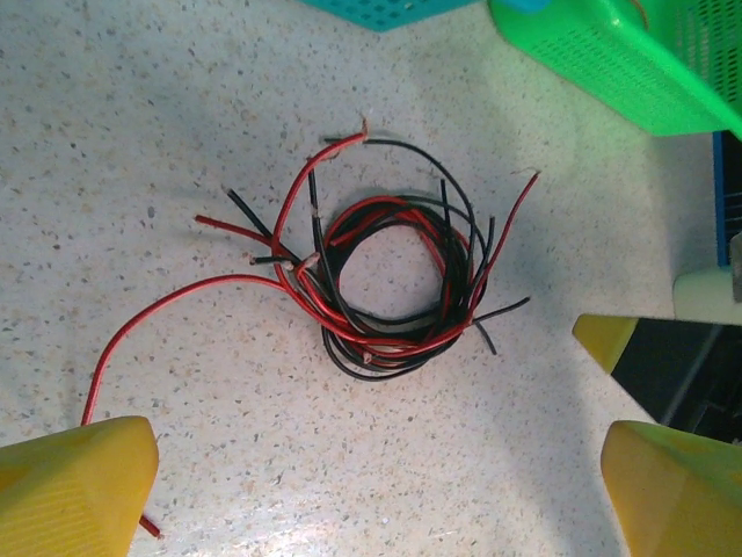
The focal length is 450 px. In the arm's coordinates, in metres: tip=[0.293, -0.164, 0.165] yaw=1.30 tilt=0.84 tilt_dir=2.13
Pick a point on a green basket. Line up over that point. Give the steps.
Green basket: pixel (603, 59)
Spot straight below the gripper: (186, 375)
Error right in the picture ≈ 0.289 m
Error up in the picture ≈ 0.237 m
Picture right, in the arm's axes = (cos(yaw), sin(yaw)) = (cos(1.30), sin(1.30)) = (0.267, 0.964)
Picture up, in the arm's axes = (-sin(yaw), cos(yaw)) = (-0.964, 0.267)
Move = error right × picture right + error up × picture up = 0.289 × (0.267, 0.964) + 0.237 × (-0.964, 0.267) = (-0.151, 0.342) m
Target = tip + move = (0.293, -0.164) + (-0.151, 0.342) = (0.142, 0.178) m
Length of the move = √((-0.151)² + 0.342²) = 0.374 m
Lined up already (within 0.02 m)? 0.374 ≥ 0.02, so no
